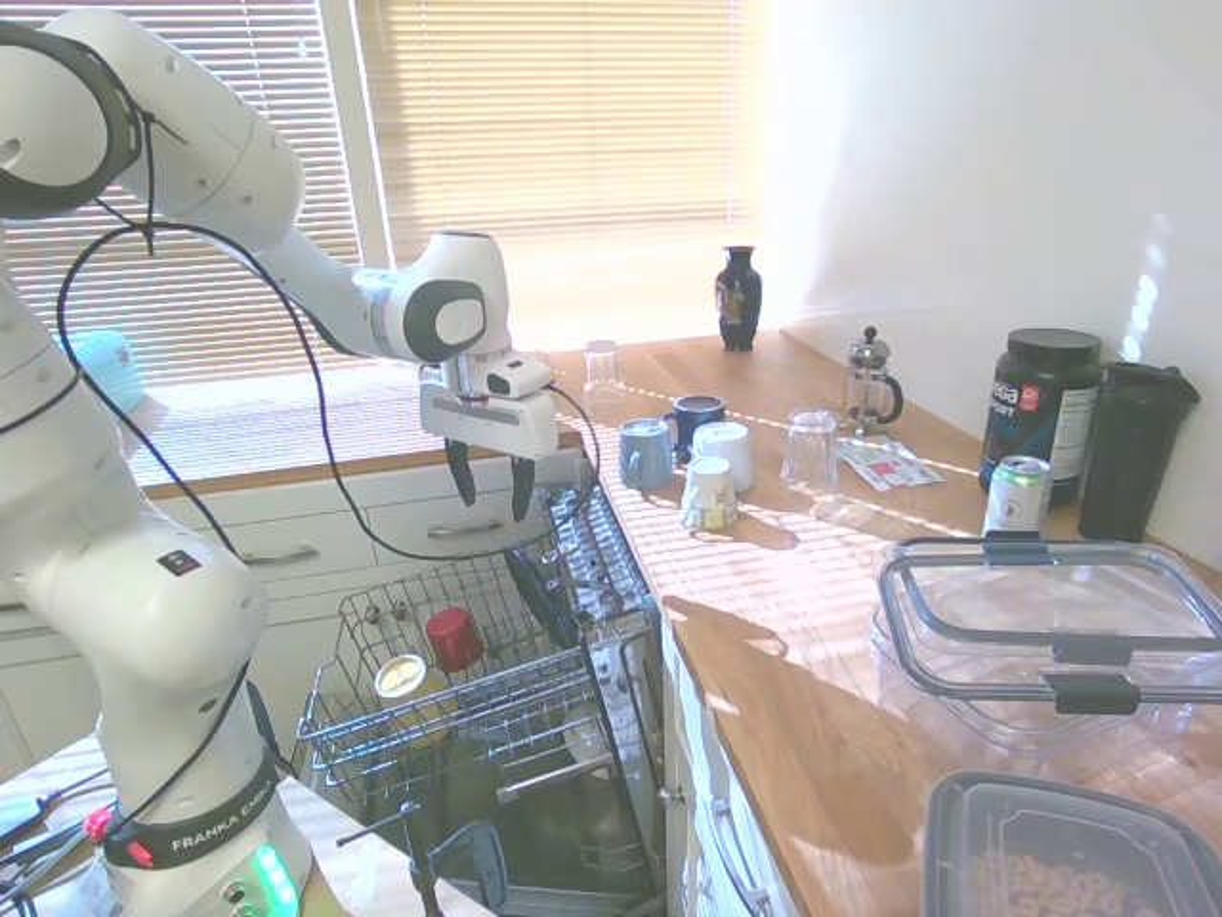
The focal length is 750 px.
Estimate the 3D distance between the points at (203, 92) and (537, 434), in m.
0.454
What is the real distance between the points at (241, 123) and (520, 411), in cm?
39.8
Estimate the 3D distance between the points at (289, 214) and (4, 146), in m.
0.221
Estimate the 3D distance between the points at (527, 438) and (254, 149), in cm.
41.1
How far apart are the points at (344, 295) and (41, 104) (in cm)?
39.8
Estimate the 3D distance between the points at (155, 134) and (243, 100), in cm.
8.0
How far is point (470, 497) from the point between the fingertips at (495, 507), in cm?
4.1
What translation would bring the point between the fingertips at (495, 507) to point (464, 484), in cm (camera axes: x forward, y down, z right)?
0.2, -3.0, -4.0
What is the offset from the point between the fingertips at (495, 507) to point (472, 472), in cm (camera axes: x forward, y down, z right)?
1.0, -4.5, -3.2
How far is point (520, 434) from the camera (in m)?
0.875
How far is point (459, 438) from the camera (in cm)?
94.0
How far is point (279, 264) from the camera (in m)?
0.720
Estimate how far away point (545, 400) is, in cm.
87.1
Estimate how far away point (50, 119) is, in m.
0.397
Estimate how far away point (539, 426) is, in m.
0.861
